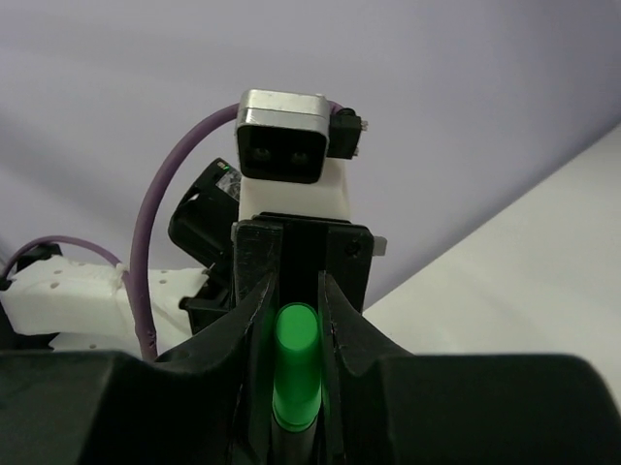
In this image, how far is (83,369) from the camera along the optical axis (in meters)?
0.03

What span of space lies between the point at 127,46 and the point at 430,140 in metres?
0.48

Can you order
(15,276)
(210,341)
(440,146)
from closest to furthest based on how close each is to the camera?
1. (210,341)
2. (15,276)
3. (440,146)

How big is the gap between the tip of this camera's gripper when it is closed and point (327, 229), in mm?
57

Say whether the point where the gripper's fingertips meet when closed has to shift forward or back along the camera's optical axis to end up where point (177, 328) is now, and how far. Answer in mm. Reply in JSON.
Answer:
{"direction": "forward", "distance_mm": 147}

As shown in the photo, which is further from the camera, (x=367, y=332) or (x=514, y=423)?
(x=367, y=332)

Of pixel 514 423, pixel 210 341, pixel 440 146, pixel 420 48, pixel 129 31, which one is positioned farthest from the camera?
pixel 440 146

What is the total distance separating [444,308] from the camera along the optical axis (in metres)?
0.49

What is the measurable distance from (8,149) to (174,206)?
0.23 m

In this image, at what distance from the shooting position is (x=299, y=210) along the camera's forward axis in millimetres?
206

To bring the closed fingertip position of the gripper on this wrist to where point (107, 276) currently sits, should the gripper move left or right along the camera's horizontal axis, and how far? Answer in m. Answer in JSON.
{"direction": "left", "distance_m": 0.171}

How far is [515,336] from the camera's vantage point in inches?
15.39

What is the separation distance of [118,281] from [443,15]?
59.4cm

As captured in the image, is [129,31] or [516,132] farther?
[516,132]

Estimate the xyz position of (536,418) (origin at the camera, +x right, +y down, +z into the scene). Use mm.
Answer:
(18, 15, 30)

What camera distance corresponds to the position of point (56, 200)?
1.844 ft

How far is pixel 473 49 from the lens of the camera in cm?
61.3

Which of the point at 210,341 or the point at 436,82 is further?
the point at 436,82

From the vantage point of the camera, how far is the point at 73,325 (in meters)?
0.34

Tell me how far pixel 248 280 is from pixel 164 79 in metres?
0.47

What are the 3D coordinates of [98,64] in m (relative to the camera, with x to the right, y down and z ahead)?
(-0.293, -0.234, 0.519)

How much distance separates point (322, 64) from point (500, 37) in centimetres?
29.5

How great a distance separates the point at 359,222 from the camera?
26.63 inches

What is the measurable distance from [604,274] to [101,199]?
65.0cm

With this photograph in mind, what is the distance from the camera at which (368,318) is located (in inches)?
22.59

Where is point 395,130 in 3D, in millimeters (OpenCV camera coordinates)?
(138, -174, 635)

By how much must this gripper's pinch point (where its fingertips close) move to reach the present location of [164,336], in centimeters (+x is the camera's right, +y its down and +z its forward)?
(-11.0, 6.0, 14.9)
